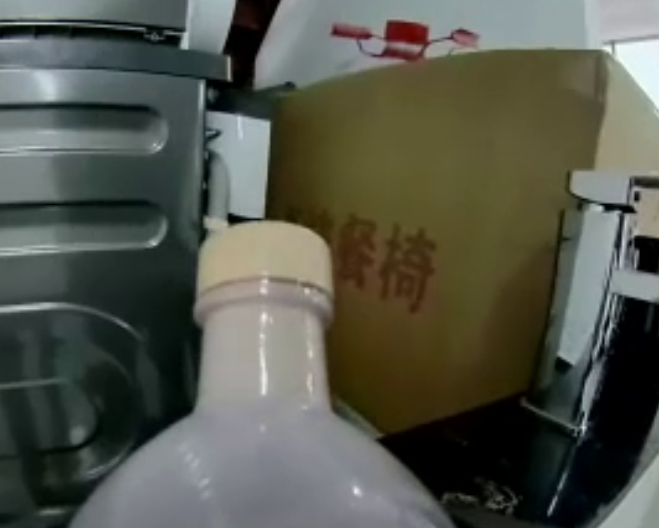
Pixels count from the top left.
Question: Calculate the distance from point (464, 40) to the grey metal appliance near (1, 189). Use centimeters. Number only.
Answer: 56.0

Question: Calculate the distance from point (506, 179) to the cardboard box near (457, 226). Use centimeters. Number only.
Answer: 6.4

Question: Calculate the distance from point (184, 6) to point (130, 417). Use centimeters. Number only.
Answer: 44.1

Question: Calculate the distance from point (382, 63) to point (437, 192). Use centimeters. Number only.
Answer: 24.7

